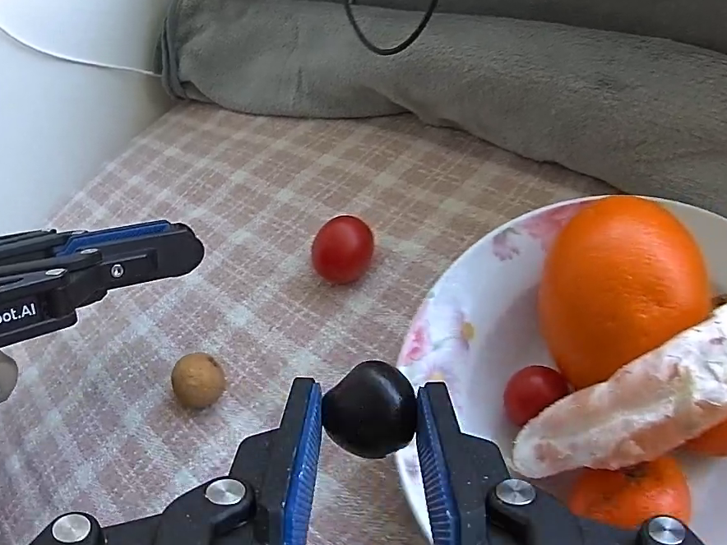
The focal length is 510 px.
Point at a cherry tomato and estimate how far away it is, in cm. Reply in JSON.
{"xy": [343, 243], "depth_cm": 24.2}
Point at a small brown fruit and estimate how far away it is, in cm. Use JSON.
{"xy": [196, 377], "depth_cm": 21.3}
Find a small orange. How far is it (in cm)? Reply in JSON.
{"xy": [654, 488], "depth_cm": 11.9}
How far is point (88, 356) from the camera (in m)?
0.26
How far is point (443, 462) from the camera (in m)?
0.09
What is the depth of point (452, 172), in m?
0.30
